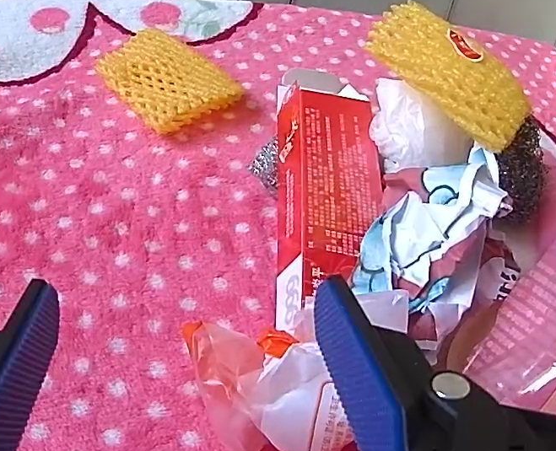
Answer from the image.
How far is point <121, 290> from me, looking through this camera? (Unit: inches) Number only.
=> 8.4
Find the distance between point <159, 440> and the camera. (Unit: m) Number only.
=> 0.177
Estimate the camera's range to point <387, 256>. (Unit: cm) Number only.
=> 19.0
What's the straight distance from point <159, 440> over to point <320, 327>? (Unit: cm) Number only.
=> 9.3
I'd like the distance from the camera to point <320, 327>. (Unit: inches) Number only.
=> 4.8
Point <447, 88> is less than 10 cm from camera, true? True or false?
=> false
